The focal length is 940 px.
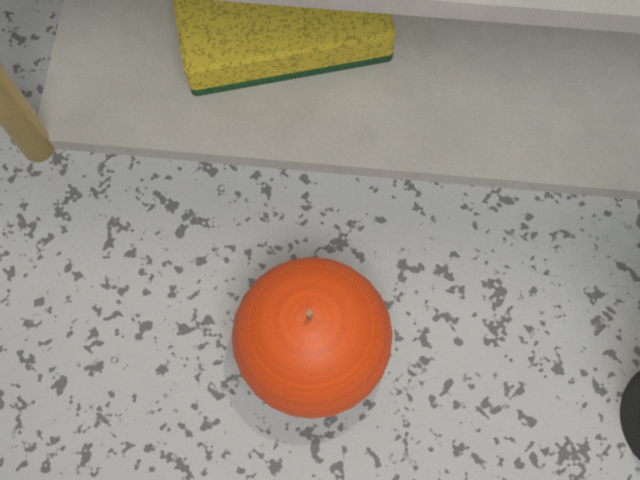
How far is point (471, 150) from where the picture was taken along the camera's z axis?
1.621 feet

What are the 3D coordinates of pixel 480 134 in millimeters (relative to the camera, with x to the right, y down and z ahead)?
(85, -56, 497)

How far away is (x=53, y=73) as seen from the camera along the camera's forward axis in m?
0.515

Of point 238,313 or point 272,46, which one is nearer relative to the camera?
point 238,313

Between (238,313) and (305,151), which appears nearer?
(238,313)

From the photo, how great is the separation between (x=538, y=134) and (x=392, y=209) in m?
0.086

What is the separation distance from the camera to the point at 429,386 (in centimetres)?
46.5

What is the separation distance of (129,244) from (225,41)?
11.7cm

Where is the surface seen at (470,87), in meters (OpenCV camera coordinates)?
(0.081, -0.082, 0.506)

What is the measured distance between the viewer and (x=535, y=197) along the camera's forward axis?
0.497m

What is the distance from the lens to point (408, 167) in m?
0.492

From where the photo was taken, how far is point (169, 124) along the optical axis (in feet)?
1.651

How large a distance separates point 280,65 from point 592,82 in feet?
0.549

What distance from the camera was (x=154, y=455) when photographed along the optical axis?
458 millimetres

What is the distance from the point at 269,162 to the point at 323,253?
57mm

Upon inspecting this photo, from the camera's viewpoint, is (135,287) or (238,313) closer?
(238,313)

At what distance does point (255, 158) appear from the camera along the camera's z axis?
0.496 metres

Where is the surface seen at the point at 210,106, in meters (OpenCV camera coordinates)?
(-0.059, -0.072, 0.506)

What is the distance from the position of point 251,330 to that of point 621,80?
24.6cm

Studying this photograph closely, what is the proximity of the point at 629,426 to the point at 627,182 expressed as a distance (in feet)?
0.412

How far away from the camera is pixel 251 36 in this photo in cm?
48.8
